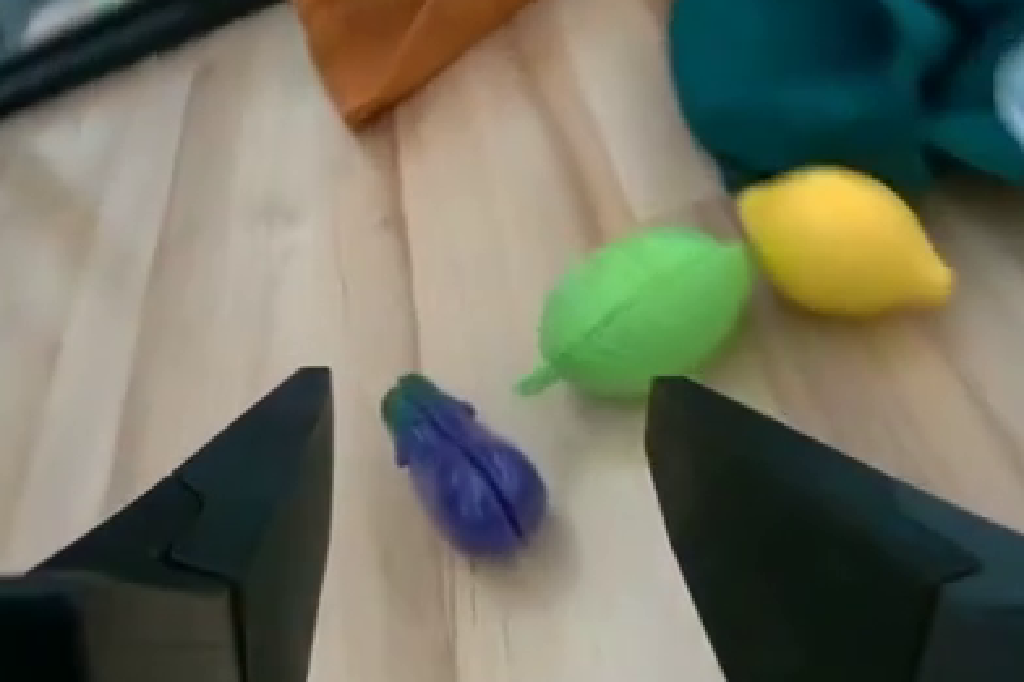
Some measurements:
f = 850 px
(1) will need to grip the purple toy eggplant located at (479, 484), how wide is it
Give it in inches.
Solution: 1.2 inches
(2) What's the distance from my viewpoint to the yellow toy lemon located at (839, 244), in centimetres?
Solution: The camera is 25.0 centimetres from the yellow toy lemon located at (839, 244).
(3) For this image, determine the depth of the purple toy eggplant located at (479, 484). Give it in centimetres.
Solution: Somewhere near 24.6 centimetres.
